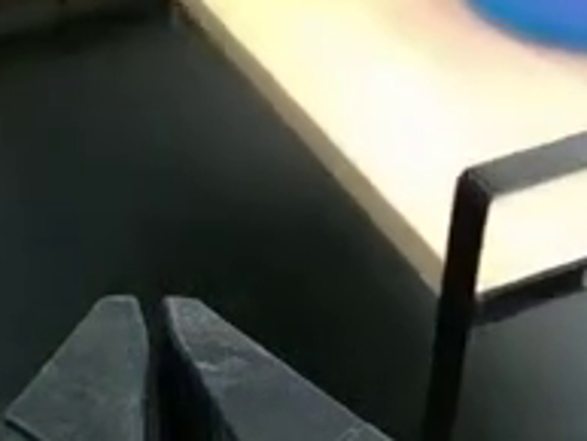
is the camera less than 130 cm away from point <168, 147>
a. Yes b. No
a
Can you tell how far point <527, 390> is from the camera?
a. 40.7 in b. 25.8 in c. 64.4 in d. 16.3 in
d
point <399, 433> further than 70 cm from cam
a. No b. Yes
a
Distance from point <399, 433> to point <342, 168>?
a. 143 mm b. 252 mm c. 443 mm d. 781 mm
a
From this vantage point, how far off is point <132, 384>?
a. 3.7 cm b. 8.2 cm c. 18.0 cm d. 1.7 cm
b
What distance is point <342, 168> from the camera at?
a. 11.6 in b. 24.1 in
a
